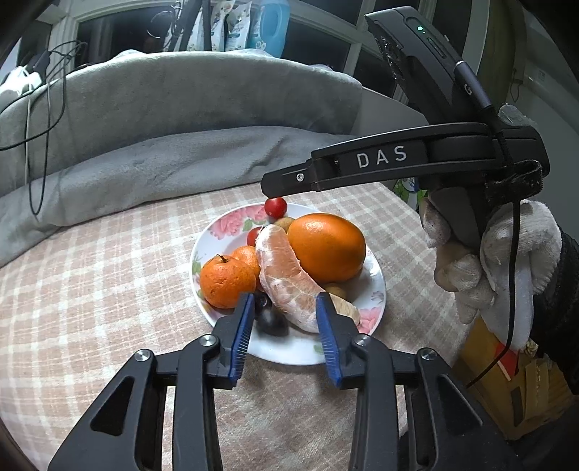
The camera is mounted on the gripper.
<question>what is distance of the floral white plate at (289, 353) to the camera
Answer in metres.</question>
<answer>Around 0.136 m.</answer>
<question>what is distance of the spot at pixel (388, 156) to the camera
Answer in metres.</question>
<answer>Around 0.076 m.</answer>
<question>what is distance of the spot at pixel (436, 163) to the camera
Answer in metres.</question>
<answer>Around 0.066 m.</answer>
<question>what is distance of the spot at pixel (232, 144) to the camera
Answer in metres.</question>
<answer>Around 0.301 m.</answer>
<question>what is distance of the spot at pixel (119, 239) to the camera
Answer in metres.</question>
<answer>Around 0.207 m.</answer>
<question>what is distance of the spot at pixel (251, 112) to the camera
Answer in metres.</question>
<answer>Around 0.307 m.</answer>
